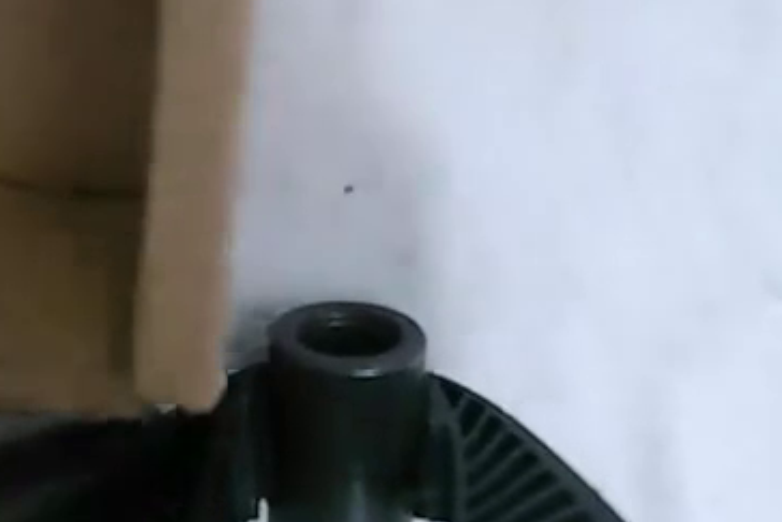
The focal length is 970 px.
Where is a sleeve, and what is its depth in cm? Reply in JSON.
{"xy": [342, 503], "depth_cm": 12.2}
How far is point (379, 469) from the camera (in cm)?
12.0
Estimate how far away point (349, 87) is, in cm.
13.4
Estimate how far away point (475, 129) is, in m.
0.136
